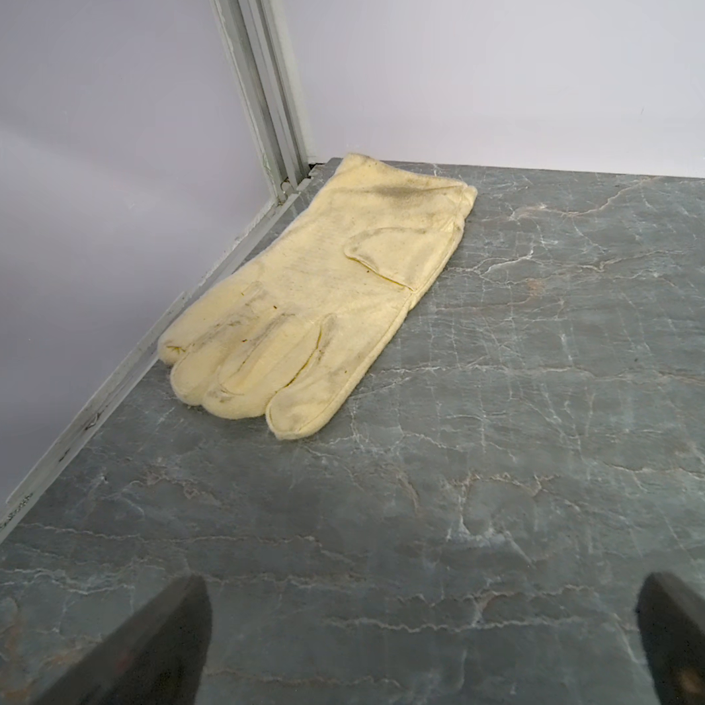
Input: The pale yellow glove: how far in front of the fingers, along the direction the hand points, in cm? Format: JSON
Output: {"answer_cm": 20.8}
Input: Does the pale yellow glove lie left or right of the jaws? Format: JSON
Output: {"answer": "left"}
